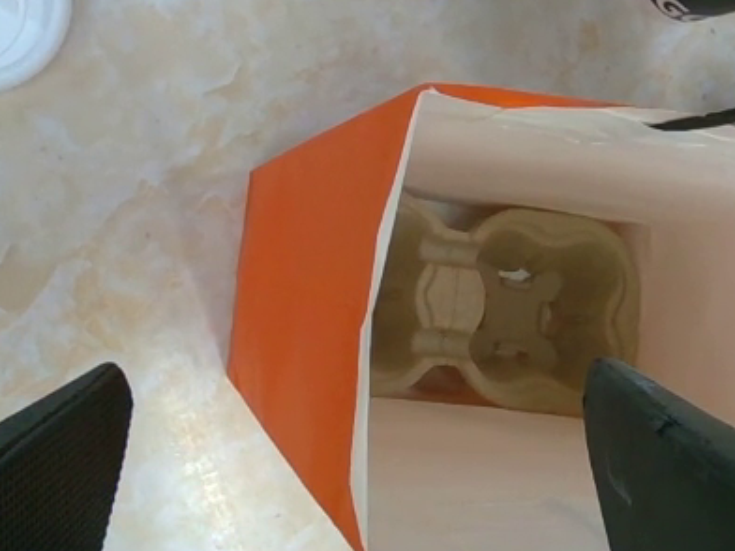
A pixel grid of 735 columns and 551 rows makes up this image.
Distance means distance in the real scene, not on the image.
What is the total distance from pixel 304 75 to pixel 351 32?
36mm

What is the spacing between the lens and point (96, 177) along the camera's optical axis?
41.0 centimetres

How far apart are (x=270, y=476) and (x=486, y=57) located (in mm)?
266

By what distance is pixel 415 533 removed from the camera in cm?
20.4

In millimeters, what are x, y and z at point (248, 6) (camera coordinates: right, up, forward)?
(-63, 142, 428)

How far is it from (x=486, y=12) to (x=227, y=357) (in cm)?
24.4

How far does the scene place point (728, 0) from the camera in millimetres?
433

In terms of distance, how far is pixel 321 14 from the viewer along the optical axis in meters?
0.440

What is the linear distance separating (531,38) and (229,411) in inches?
10.80

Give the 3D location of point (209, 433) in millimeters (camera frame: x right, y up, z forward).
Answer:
(-85, -84, 431)

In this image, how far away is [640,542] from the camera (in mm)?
120

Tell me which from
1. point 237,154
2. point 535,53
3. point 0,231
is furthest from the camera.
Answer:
point 535,53

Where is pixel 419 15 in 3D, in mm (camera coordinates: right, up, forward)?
(29, 146, 455)

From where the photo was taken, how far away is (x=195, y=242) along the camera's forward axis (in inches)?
16.74

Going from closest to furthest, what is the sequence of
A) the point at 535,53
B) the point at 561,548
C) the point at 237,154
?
the point at 561,548
the point at 237,154
the point at 535,53

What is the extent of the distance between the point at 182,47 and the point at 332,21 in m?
0.082

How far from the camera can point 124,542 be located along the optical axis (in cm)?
42.0

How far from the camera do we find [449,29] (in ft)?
1.509

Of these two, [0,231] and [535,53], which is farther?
[535,53]

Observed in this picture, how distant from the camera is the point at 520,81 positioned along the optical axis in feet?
1.554

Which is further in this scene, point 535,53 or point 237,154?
point 535,53

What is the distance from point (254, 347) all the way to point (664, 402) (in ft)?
0.821
